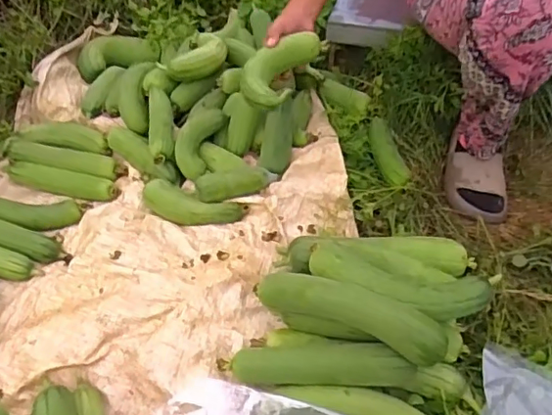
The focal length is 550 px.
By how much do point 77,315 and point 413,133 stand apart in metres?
0.704

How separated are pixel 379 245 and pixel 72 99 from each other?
0.726 metres

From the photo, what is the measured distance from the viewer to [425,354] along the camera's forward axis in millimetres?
664

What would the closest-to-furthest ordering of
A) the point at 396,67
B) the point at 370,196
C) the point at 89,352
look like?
1. the point at 89,352
2. the point at 370,196
3. the point at 396,67

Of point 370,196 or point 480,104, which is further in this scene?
point 370,196

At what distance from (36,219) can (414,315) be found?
679 mm

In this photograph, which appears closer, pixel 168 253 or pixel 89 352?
pixel 89 352

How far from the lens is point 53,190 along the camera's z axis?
106.2 cm

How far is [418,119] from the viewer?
1.093m

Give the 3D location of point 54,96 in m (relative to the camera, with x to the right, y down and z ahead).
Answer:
(-0.462, -0.232, 1.155)

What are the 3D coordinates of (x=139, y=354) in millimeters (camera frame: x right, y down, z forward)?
(-190, 205, 773)

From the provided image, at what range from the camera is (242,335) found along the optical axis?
2.666 ft

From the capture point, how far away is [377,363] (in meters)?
0.708

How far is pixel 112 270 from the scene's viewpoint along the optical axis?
865mm

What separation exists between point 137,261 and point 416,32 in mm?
663

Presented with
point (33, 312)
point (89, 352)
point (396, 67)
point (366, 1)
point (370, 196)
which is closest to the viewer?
point (89, 352)

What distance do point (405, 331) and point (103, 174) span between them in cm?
65.6

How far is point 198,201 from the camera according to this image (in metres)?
0.974

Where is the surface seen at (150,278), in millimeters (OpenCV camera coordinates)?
(-197, 111, 867)

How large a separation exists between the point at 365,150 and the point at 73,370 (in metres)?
0.614

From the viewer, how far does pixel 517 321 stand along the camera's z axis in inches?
32.12

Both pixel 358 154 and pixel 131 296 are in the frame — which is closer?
pixel 131 296

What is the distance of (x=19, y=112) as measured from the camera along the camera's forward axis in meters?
1.133
